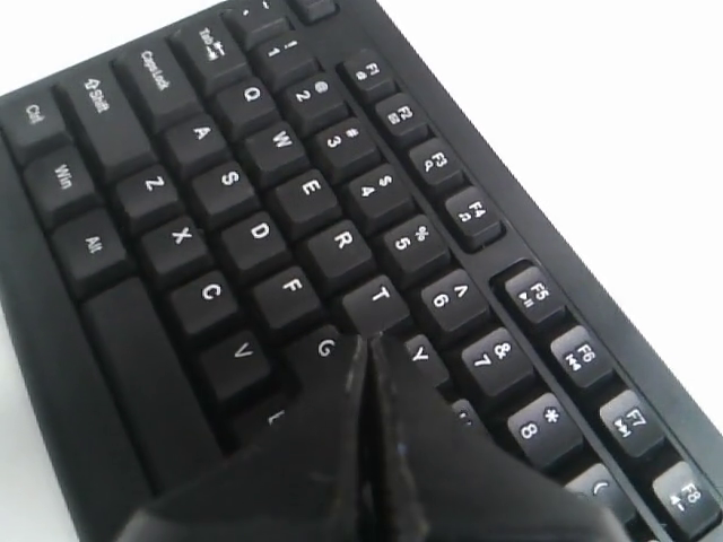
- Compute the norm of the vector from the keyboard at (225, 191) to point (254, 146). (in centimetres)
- They're about 1.7 cm apart.
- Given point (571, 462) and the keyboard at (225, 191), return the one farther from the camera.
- I think the keyboard at (225, 191).
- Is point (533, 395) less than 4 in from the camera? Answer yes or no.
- no
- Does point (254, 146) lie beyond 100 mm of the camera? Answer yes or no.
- yes
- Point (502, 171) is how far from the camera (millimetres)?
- Its depth is about 165 mm.
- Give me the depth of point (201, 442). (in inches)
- The camera is 5.3 in from point (201, 442).
